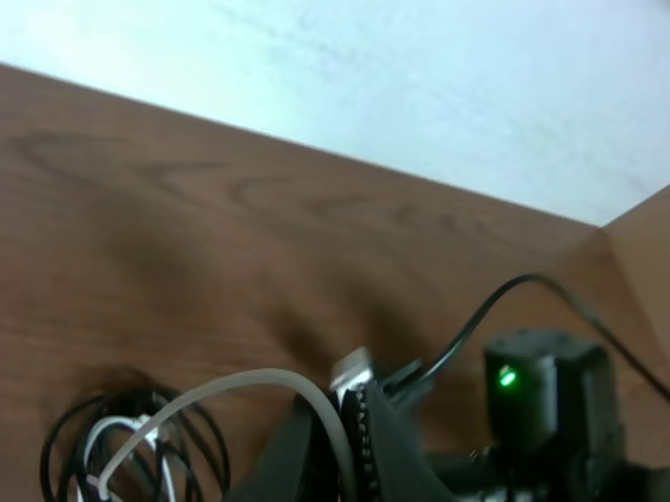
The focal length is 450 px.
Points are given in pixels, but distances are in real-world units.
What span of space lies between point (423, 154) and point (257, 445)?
463mm

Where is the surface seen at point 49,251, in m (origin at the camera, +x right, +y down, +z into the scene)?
(-0.245, 0.001, 0.390)

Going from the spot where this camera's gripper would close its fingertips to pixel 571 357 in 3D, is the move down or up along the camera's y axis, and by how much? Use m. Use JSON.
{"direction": "down", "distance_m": 0.025}

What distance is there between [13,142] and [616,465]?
0.539 metres

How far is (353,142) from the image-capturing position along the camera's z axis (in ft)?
2.061

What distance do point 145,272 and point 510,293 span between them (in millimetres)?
508

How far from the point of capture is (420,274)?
1.977ft

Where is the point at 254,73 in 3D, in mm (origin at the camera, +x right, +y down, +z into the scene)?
(-90, -201, 512)

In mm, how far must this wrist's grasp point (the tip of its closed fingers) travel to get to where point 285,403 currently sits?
347

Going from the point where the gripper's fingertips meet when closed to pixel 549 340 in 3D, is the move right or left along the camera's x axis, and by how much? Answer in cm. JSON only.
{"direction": "right", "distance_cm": 13.2}

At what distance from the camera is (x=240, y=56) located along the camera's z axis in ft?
1.611

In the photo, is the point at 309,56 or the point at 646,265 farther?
the point at 646,265

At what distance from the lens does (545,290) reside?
726 mm

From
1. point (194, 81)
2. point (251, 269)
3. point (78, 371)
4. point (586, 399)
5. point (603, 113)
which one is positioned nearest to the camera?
point (586, 399)

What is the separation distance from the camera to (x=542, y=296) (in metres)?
0.715

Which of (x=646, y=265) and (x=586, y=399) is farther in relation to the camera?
(x=646, y=265)

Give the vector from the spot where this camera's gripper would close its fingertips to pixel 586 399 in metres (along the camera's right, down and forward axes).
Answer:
(0.133, 0.045, 0.141)

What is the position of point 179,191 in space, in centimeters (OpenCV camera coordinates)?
(-16.5, -6.3, 48.5)

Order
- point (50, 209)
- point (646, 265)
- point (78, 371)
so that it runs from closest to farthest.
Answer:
point (78, 371) → point (50, 209) → point (646, 265)

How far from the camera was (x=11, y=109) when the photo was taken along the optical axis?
439 mm

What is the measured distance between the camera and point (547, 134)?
2.220 feet

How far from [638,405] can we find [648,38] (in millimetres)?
531

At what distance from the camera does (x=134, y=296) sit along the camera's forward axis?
405 millimetres

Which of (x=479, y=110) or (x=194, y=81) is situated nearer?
(x=194, y=81)

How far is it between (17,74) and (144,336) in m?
0.307

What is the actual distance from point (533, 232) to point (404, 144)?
0.322m

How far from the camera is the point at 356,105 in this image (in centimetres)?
57.4
